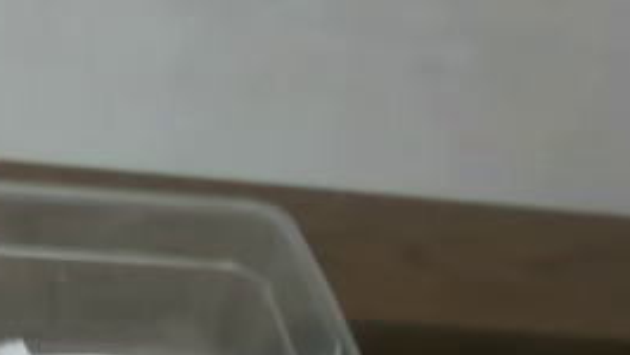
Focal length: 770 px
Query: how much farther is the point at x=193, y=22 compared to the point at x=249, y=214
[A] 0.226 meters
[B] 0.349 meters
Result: [A] 0.226 meters
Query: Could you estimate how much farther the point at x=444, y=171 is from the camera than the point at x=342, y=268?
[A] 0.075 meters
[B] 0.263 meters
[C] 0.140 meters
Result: [C] 0.140 meters
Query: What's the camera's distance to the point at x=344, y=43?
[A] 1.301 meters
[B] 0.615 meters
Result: [B] 0.615 meters
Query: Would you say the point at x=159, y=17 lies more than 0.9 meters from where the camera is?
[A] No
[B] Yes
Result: [A] No
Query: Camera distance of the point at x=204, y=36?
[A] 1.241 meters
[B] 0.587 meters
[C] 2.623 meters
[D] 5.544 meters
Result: [B] 0.587 meters
